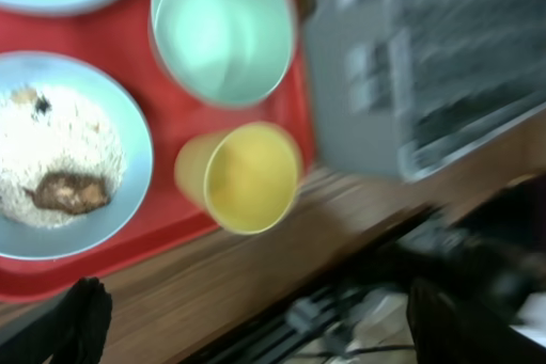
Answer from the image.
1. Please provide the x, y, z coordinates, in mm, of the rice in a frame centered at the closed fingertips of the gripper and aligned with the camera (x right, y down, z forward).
(-157, -53, 133)
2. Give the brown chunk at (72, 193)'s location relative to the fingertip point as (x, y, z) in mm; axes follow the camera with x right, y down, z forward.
(-124, -20, 135)
